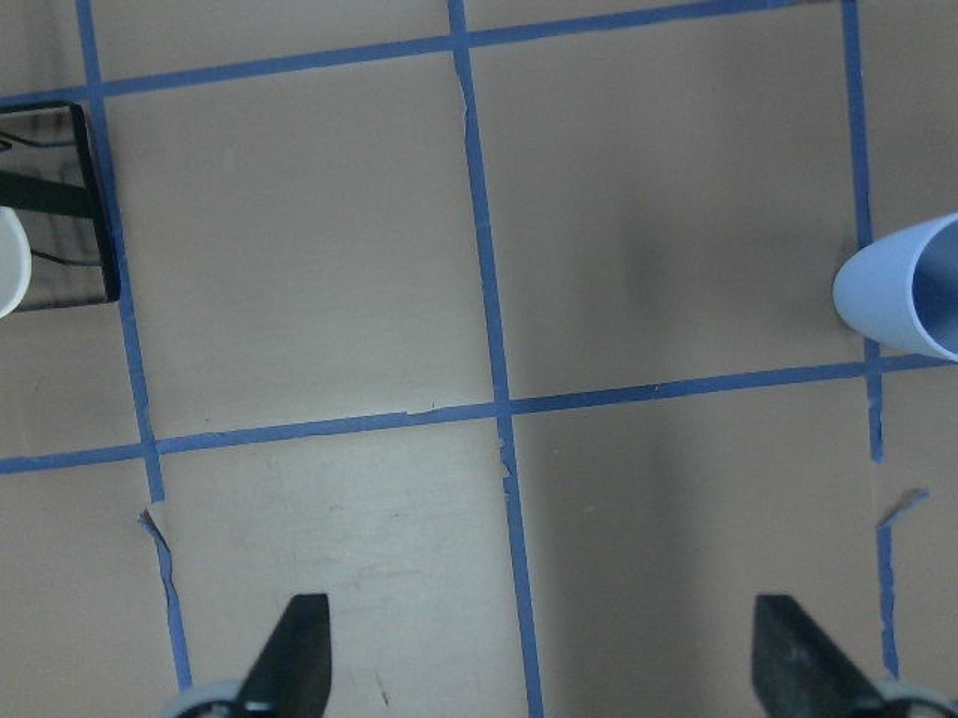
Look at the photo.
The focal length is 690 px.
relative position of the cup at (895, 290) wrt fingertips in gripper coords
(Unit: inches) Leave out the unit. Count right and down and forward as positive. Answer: [+7.7, -2.8, +8.0]
